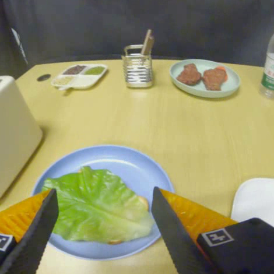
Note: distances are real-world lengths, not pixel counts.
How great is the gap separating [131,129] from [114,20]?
60.0cm

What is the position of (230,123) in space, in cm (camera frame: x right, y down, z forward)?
(21.0, -2.8, 39.0)

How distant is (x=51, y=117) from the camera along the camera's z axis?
1.474 feet

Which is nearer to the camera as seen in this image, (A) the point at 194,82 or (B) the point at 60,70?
(A) the point at 194,82

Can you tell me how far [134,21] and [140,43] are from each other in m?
0.12

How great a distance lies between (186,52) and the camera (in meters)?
0.73

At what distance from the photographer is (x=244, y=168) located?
0.30 m

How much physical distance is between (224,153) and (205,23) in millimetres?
622

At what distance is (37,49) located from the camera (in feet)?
2.49

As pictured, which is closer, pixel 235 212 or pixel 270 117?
pixel 235 212

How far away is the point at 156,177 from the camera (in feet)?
0.94

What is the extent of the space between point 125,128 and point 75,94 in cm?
22.5

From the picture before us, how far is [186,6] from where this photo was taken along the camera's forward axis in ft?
1.86

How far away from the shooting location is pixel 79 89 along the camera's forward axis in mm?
538

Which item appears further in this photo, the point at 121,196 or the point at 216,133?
the point at 216,133

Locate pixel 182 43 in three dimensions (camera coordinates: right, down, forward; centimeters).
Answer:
(20.9, -44.0, 70.4)

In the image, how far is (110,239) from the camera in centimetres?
21.4
